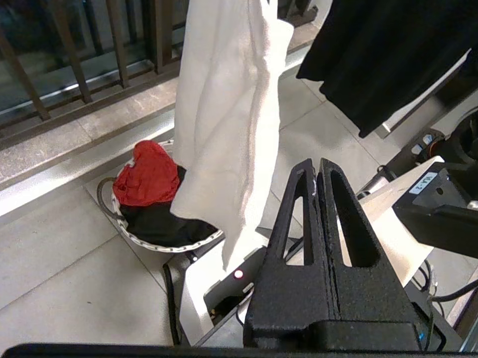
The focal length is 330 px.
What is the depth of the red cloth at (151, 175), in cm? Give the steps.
Actual span: about 18.0 cm
Edges: (134, 206), (165, 152)
Span in the image = sqrt((165 - 134)^2 + (206 - 152)^2) = 62 px
Distance from the camera = focal length * actual span / span in the image = 330 * 18.0 / 62 = 95.8 cm
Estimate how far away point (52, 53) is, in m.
0.860
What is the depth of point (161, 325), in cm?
108.2
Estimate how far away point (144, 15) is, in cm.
95.5
